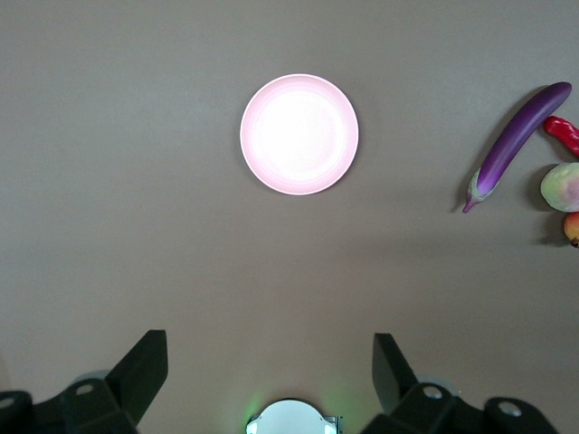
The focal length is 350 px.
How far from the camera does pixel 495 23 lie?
56.0 centimetres

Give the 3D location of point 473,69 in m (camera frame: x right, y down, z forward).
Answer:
(0.300, -0.252, 0.576)

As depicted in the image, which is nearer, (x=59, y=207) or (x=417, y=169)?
(x=417, y=169)

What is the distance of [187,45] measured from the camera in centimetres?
58.8

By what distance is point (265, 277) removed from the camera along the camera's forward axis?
2.199 feet

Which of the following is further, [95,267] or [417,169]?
[95,267]

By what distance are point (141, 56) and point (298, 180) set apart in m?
0.341

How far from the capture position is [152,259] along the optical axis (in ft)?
2.211

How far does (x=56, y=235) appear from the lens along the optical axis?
67.3 centimetres

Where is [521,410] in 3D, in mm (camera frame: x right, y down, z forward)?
(62, 51, 93)

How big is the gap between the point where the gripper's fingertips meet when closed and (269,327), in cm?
55.1

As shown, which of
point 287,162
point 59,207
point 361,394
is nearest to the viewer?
point 287,162

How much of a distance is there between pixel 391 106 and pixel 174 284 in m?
0.518

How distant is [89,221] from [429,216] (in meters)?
0.635

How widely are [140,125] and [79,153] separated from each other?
13.0 cm

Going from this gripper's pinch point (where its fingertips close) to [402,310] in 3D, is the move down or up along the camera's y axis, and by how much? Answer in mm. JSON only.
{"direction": "down", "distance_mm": 110}

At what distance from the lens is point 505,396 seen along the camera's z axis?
70.1 cm

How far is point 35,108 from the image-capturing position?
2.040 ft

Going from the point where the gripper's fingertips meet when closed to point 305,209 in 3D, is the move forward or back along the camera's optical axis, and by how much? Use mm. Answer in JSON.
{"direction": "forward", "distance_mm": 473}

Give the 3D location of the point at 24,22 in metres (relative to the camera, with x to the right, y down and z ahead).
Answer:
(-0.453, -0.337, 0.592)

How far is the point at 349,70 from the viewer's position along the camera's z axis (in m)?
0.583

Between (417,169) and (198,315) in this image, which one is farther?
(198,315)

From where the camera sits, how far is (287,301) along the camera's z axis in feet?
2.228

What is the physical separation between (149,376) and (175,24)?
0.609m

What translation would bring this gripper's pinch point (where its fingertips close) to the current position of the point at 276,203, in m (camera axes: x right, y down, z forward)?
(-0.019, -0.093, 0.474)

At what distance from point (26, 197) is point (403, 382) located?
773 millimetres

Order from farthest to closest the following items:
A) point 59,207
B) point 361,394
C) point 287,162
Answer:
point 361,394 → point 59,207 → point 287,162
